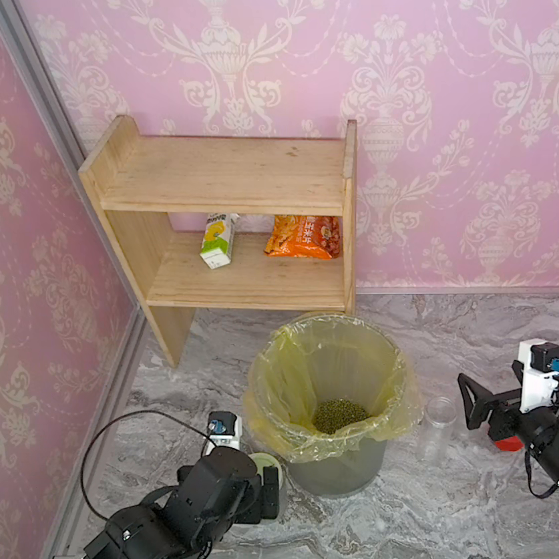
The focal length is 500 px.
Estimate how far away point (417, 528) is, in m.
0.868
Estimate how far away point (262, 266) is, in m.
0.979
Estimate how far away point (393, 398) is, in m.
0.723
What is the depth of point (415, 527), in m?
0.869
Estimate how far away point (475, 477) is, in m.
0.929
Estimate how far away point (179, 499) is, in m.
0.532
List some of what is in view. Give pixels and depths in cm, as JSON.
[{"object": "wooden two-tier shelf", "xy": [163, 268], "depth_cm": 97.9}, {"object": "green white carton box", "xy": [216, 250], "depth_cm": 94.2}]
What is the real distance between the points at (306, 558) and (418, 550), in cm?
19.1
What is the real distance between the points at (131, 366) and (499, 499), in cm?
82.8
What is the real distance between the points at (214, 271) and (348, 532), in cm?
54.8
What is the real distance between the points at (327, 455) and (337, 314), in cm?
24.5
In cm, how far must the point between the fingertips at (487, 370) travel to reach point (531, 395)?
11.0
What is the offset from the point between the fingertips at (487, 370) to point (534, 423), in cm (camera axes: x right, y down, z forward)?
3.3, 6.1, -10.2
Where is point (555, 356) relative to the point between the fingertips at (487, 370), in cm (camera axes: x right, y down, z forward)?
4.7, -2.5, -13.2
